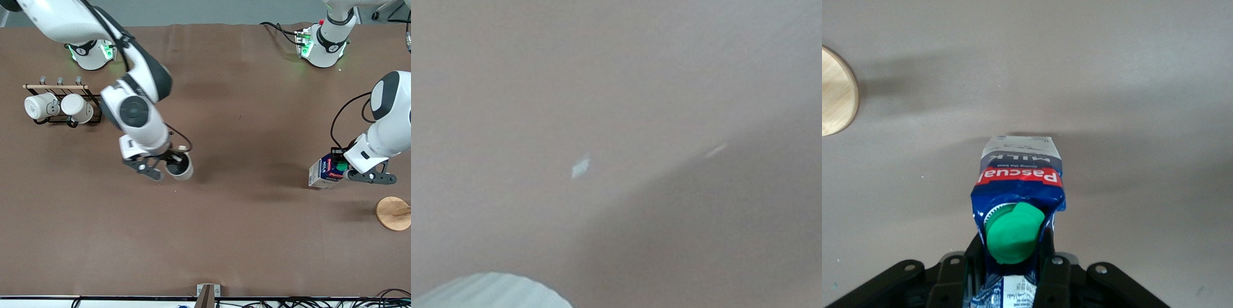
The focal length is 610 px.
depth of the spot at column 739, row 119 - 30.1 cm.
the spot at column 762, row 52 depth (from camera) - 29.9 cm.
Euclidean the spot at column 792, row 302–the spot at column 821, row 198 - 5.5 cm.
